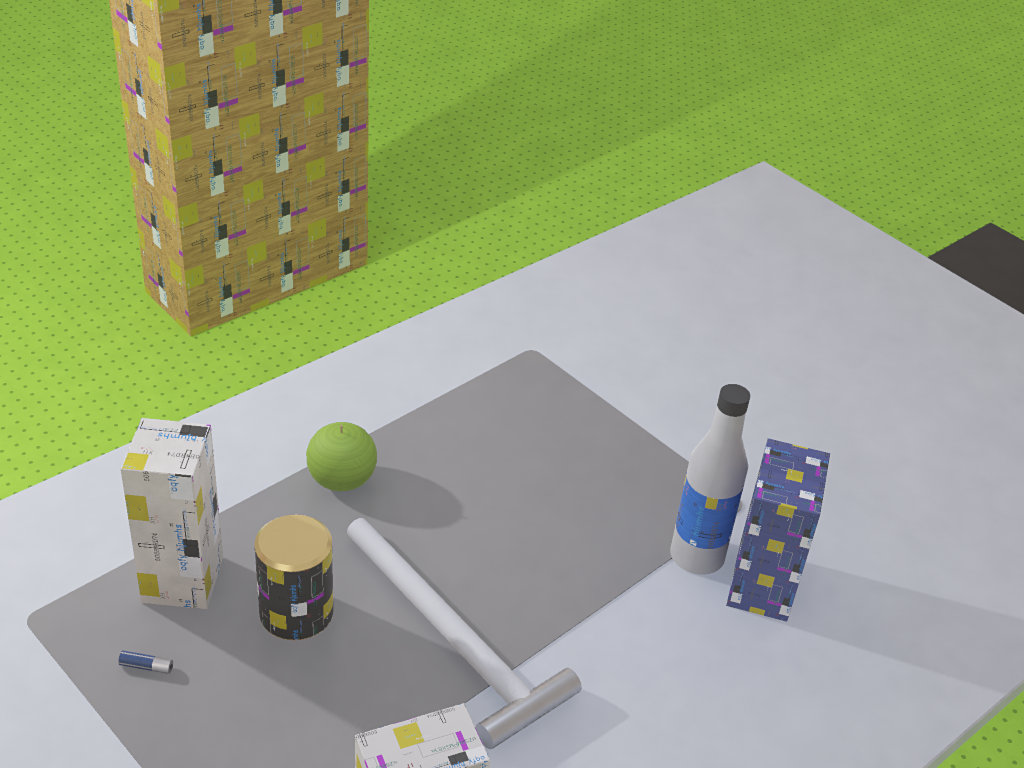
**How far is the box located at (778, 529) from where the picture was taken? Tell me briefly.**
1.36 m or so.

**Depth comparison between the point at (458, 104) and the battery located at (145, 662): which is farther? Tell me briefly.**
Farther: the point at (458, 104)

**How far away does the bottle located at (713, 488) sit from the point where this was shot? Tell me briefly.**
The bottle located at (713, 488) sits about 1.40 m away.

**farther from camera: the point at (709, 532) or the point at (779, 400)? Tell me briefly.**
The point at (779, 400) is the more distant one.

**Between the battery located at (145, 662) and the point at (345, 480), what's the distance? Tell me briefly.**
0.29 m or so.

